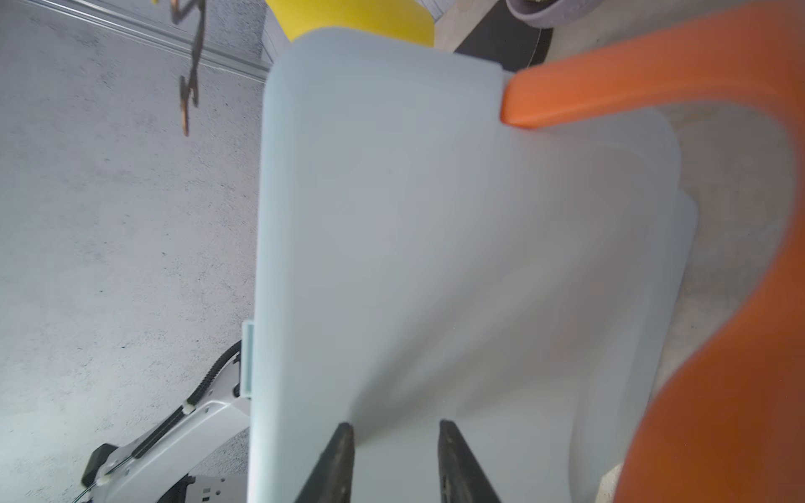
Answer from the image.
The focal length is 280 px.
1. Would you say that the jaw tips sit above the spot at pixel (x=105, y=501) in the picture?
Yes
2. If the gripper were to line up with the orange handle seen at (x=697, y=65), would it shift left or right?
Right
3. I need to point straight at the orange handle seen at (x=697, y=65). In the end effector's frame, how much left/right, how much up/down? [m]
Right by 0.062 m, up by 0.096 m
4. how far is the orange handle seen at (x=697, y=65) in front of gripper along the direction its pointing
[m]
0.008 m
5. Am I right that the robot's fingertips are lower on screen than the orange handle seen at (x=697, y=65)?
Yes
